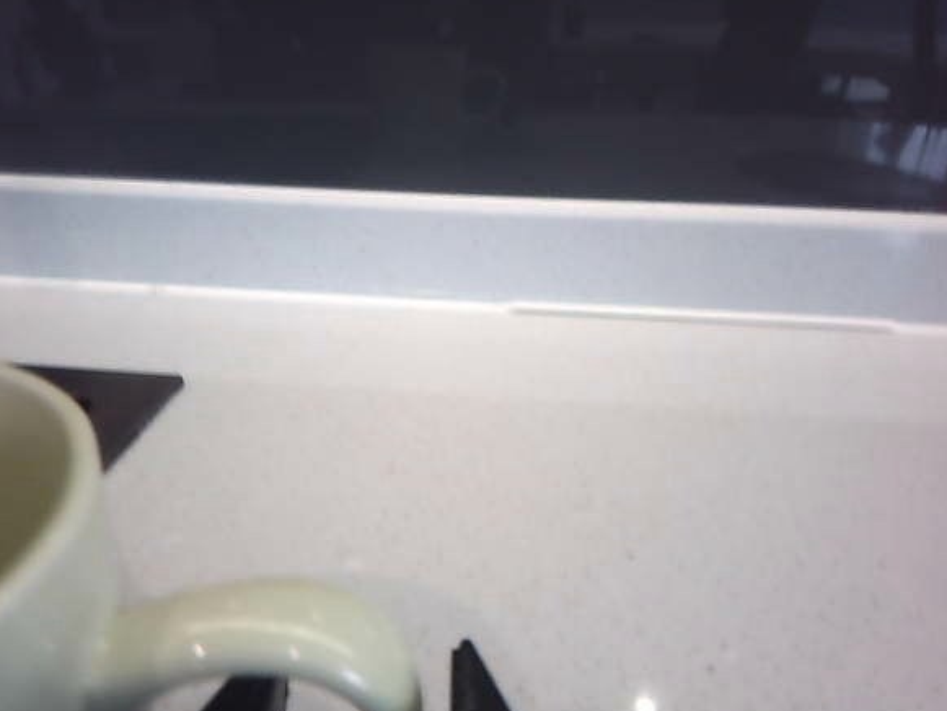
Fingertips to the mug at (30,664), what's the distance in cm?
4.0
